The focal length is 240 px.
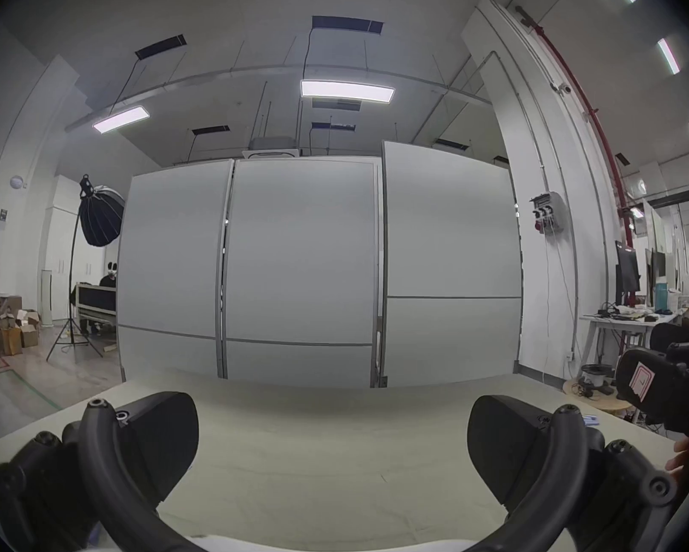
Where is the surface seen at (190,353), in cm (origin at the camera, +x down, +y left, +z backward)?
(51.8, 102.4, -134.8)

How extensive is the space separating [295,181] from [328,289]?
0.74 m

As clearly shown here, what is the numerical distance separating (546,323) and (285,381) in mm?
2460

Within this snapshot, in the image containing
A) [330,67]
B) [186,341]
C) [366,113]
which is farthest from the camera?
[366,113]

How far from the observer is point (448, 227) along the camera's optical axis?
61.63 inches

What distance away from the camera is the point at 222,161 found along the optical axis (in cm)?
144.9

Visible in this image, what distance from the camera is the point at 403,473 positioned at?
0.47 m

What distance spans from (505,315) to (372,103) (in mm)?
5873

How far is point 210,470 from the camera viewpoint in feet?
1.32

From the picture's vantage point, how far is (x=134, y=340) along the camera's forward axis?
4.269 ft

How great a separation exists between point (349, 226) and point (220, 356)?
1184 millimetres

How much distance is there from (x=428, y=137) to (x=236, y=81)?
512.1 cm

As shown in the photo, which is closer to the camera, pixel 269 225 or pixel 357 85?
pixel 269 225

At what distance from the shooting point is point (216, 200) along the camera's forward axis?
4.692 feet

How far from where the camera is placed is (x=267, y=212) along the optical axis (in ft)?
4.82

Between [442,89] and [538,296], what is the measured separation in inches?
144.45

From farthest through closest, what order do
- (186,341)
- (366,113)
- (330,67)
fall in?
1. (366,113)
2. (330,67)
3. (186,341)

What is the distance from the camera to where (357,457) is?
54.3 centimetres

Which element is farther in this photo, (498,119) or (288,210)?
(498,119)

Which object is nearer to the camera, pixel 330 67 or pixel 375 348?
pixel 375 348

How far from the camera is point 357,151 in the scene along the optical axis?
7.37 m

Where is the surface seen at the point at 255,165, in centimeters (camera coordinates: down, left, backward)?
(-76.6, 60.7, -148.1)

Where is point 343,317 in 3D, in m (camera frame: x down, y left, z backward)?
(0.254, 0.003, -1.469)
